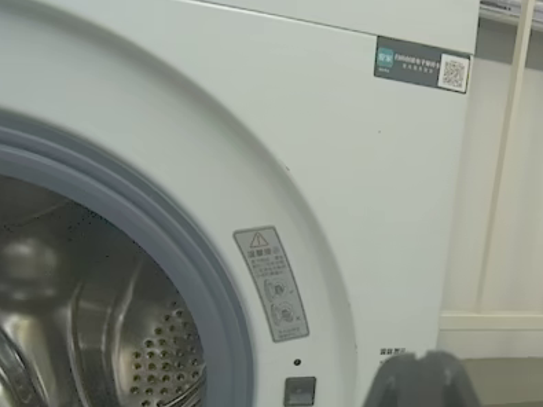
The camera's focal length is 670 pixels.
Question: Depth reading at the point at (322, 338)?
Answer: About 460 mm

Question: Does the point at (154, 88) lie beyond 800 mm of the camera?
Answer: No

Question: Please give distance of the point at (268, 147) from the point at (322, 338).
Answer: About 135 mm

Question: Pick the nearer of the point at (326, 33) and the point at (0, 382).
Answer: The point at (326, 33)

